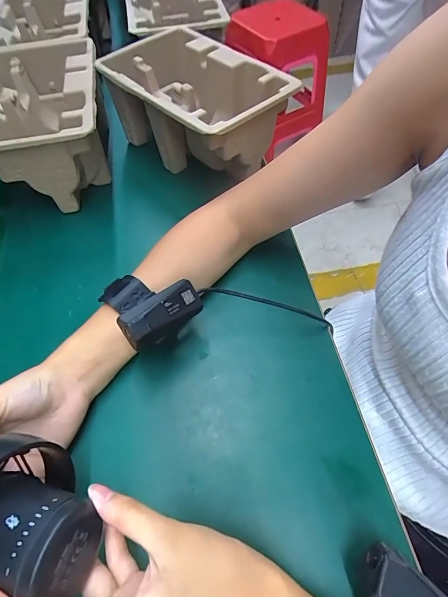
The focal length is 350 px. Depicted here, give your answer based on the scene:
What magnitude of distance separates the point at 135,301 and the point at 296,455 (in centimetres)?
19.1

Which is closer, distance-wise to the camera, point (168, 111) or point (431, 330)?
point (431, 330)

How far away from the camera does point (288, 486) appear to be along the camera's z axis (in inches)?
11.12

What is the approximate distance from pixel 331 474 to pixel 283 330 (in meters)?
0.134

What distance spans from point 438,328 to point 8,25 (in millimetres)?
676

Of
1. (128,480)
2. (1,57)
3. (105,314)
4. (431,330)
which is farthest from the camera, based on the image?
(1,57)

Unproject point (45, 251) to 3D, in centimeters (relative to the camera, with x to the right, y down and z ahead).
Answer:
(-24.0, -6.4, 47.1)

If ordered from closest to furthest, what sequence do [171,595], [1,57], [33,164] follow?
[171,595] → [33,164] → [1,57]

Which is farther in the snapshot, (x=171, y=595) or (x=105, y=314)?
(x=105, y=314)

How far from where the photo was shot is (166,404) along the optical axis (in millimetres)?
313

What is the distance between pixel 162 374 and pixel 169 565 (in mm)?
162

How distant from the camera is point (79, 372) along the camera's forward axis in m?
0.290

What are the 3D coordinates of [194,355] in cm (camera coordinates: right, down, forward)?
(-2.9, 5.6, 33.9)

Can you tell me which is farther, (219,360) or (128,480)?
(219,360)

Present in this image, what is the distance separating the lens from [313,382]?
0.322 metres

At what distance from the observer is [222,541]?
8.02 inches

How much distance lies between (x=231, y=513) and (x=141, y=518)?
101 millimetres

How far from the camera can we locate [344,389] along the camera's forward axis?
1.037ft

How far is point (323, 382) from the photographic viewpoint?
0.322m

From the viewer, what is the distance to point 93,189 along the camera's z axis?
0.462 meters

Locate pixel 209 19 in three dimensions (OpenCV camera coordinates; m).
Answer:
(-0.021, -0.397, 0.498)

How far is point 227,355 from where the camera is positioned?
341mm

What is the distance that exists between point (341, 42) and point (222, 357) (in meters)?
2.000
